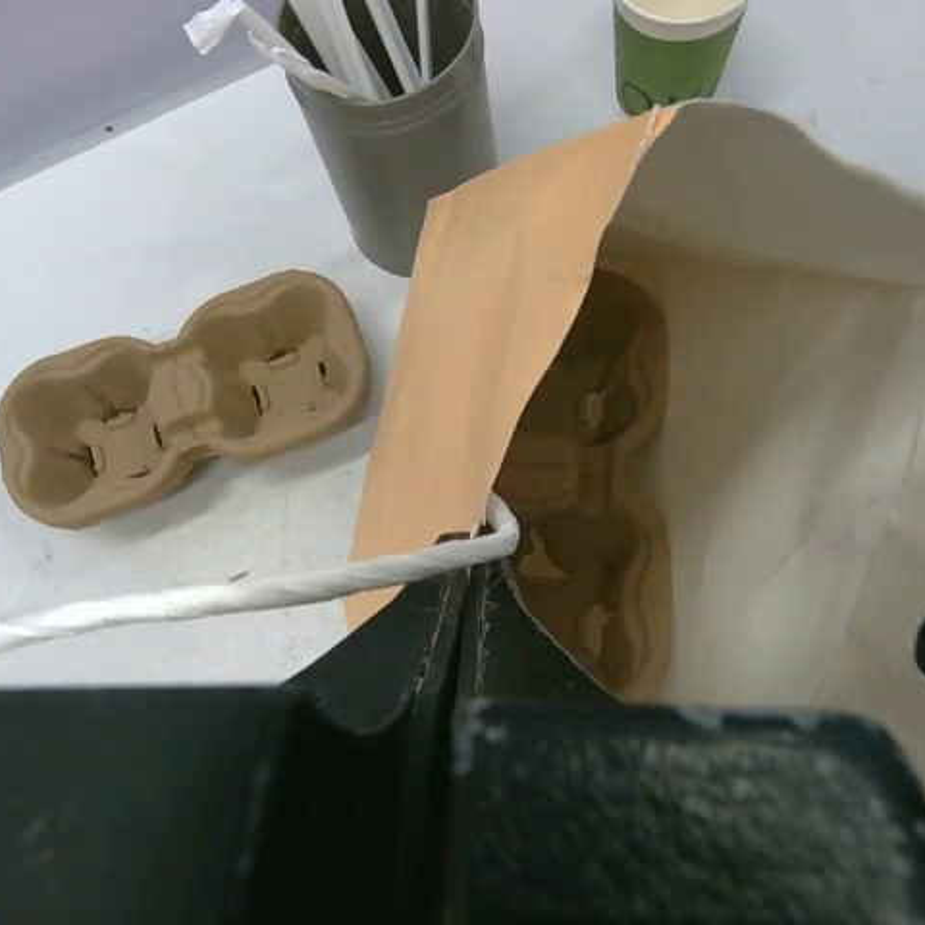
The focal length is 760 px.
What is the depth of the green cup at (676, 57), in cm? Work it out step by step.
Real size ≈ 6.7 cm
Opposite edges: (615, 57), (727, 57)
Size in pixels = 727 - 615 = 112 px
Depth = focal length × real size / size in pixels = 760 × 6.7 / 112 = 45.5 cm
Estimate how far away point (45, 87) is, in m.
0.54
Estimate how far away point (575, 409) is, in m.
0.30
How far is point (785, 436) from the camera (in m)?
0.24
